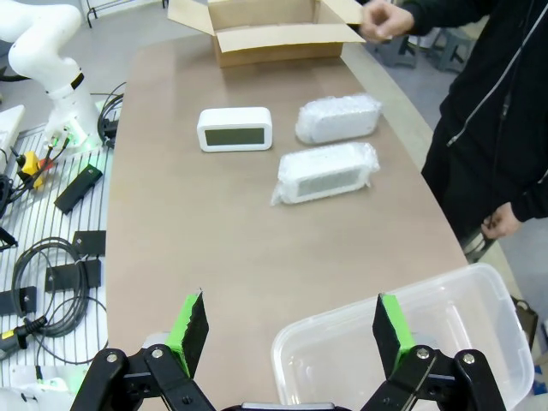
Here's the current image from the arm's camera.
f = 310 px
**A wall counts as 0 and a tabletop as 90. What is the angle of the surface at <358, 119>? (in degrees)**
2

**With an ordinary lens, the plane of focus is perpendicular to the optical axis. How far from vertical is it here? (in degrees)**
56

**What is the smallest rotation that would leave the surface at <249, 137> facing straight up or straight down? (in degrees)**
90

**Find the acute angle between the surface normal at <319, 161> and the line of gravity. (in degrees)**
1

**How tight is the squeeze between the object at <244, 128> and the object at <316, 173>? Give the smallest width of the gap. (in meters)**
0.085

